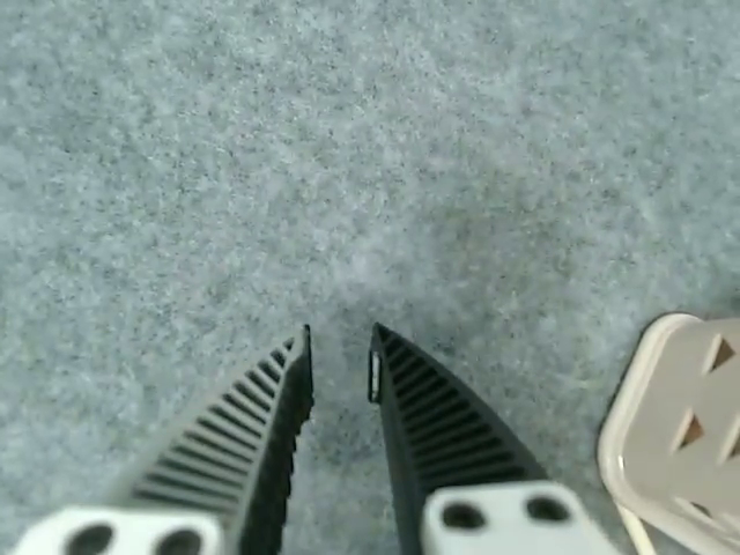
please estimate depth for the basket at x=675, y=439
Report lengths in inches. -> Estimated at 5.5 inches.
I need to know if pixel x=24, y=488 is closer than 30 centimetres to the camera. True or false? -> true
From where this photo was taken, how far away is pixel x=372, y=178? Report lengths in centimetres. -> 16.1 centimetres, roughly.
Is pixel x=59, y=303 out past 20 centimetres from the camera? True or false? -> false
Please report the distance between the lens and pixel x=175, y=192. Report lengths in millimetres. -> I'd say 150 millimetres.
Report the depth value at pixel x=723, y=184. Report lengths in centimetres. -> 18.1 centimetres from the camera.
